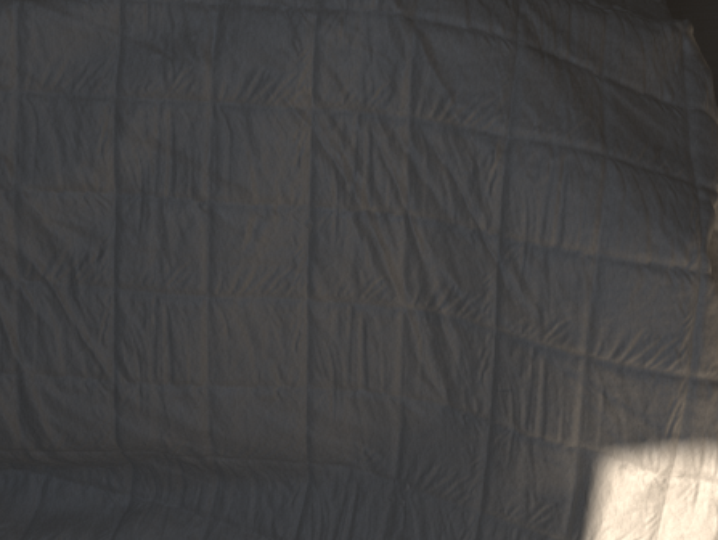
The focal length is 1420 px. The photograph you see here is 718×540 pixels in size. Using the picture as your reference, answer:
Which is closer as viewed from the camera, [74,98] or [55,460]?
[74,98]

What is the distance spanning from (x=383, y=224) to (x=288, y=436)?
0.70 feet

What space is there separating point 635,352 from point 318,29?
0.35 metres

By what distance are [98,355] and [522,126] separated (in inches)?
16.2

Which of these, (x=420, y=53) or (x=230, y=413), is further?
(x=230, y=413)

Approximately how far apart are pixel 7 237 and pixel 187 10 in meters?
0.24

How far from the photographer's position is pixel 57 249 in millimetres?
1202

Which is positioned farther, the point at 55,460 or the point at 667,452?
the point at 55,460

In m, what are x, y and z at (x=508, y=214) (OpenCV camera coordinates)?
(0.12, -0.04, 1.09)

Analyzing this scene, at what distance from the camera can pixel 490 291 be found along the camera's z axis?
112cm

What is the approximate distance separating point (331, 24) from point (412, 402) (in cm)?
32

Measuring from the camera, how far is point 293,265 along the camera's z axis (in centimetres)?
117

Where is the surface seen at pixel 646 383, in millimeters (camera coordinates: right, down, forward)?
(219, 86, 1078)

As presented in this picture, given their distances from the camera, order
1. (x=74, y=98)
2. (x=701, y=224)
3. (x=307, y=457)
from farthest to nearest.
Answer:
(x=307, y=457), (x=74, y=98), (x=701, y=224)

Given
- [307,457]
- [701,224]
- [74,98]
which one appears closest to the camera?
[701,224]

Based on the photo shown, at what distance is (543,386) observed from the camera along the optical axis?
3.68ft

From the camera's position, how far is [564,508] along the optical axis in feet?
3.76

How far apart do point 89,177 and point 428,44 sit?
30 cm

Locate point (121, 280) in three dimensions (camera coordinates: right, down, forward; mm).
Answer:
(-194, 7, 1195)

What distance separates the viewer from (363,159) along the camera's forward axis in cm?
113

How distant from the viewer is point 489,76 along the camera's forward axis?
1.09 metres

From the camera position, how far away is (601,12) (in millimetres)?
1152

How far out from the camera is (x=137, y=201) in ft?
3.85
